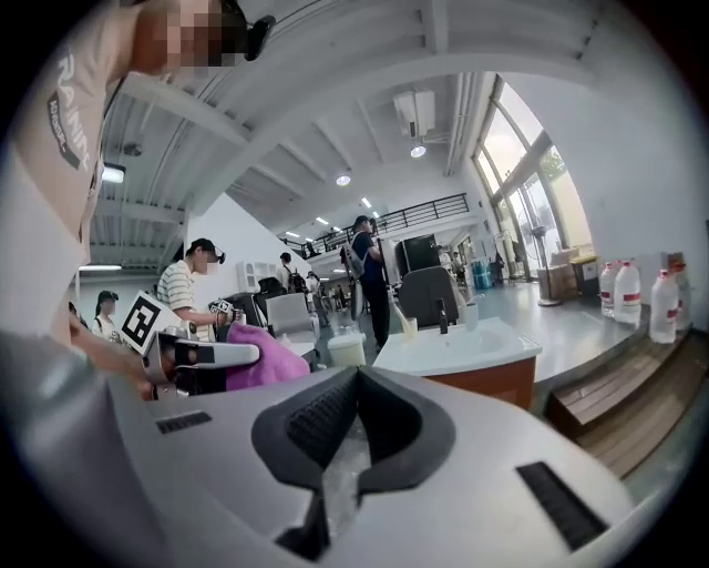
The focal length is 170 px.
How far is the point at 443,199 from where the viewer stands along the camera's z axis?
5.694 metres

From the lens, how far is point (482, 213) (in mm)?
4563

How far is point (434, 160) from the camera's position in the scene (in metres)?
5.470

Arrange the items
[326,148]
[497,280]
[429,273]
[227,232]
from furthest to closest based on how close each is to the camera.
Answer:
[326,148], [497,280], [227,232], [429,273]

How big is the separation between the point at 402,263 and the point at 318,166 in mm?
6533

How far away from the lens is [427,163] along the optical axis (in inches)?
221.11

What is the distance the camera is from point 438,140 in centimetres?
417.7

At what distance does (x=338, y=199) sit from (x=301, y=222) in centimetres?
201.2

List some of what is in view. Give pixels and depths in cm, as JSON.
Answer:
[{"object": "cabinet", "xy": [482, 372], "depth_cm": 44.6}, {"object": "cloth", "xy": [266, 364], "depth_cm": 18.1}]

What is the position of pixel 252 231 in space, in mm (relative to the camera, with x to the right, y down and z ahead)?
(-2755, -1471, 3838)

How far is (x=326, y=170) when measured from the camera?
6204 mm

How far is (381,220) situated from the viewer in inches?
266.22

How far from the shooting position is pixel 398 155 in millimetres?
5635

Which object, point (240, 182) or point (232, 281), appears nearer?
point (232, 281)

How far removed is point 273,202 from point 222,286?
585.0cm

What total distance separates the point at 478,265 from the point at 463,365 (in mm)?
5403

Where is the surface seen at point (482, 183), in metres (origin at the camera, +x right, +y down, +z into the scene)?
(4.042, -3.368, 4.167)

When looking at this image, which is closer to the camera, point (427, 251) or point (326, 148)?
point (427, 251)
